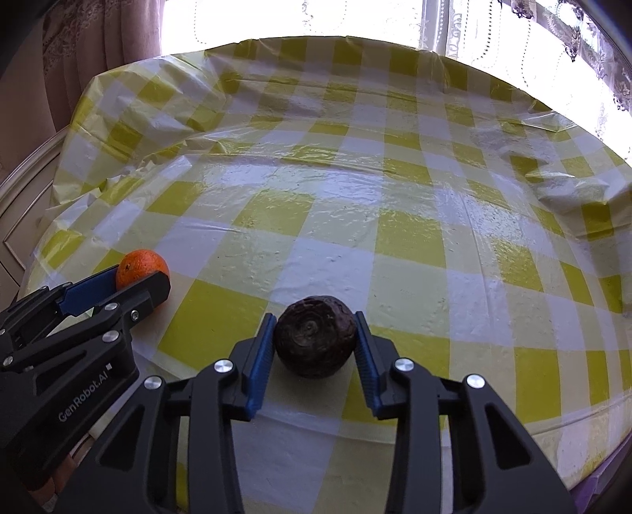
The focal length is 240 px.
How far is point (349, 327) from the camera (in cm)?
10.0
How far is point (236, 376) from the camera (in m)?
0.075
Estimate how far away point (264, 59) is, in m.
0.377
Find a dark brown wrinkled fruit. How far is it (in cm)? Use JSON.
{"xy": [315, 342], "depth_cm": 9.7}
